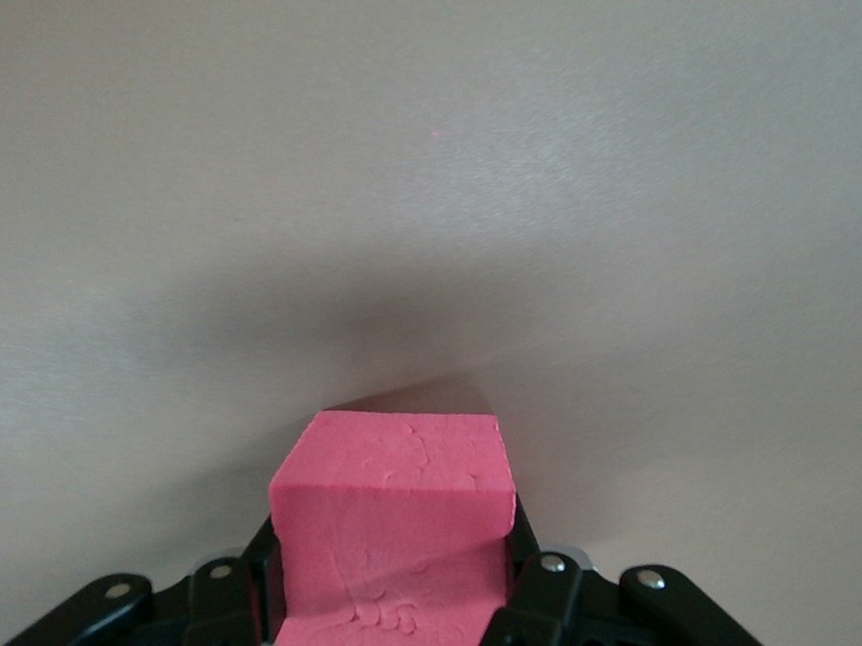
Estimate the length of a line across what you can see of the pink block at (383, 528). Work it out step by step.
Actual size ≈ 5.8 cm
Opposite edges: (275, 528), (511, 528)
Size in pixels = 511 − 275 = 236 px
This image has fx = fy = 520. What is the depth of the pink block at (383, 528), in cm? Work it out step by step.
Depth = focal length × actual size / size in pixels = 520 × 5.8 / 236 = 12.8 cm
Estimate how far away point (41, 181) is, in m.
0.17
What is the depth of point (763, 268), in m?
0.17
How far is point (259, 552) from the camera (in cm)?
12.2
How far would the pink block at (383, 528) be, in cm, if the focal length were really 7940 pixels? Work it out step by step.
Depth = focal length × actual size / size in pixels = 7940 × 5.8 / 236 = 195.1 cm
